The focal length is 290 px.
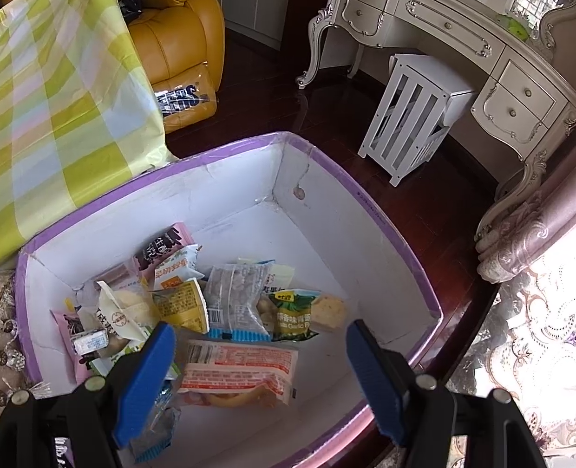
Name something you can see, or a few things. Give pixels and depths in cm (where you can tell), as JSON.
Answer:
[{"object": "white slatted stool", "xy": [416, 119], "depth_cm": 88.8}, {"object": "red-and-white packet", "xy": [239, 365], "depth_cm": 21.5}, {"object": "white dressing table", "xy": [472, 44]}, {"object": "yellow armchair", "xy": [174, 21], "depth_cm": 75.5}]

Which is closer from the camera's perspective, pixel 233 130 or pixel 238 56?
pixel 233 130

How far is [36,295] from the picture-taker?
17.7 centimetres

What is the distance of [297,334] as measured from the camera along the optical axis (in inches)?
10.05

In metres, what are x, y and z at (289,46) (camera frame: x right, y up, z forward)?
(0.032, 1.095, 1.408)

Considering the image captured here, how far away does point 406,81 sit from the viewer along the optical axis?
825 millimetres

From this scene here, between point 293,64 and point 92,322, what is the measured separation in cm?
167.2

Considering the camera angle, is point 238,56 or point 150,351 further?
point 238,56

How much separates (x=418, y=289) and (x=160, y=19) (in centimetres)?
113.4

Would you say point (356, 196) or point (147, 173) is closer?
point (147, 173)

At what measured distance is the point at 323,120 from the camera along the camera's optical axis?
1.302 meters

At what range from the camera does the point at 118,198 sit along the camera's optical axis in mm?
222

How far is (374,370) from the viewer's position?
0.084m

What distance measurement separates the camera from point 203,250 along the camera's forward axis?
32.5 cm

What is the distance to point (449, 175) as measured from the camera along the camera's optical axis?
128.4 cm

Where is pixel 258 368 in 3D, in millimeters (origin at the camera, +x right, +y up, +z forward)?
(-23, -109, 213)

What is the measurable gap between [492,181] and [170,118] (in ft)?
5.218

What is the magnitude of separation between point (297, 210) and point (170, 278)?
0.575 feet
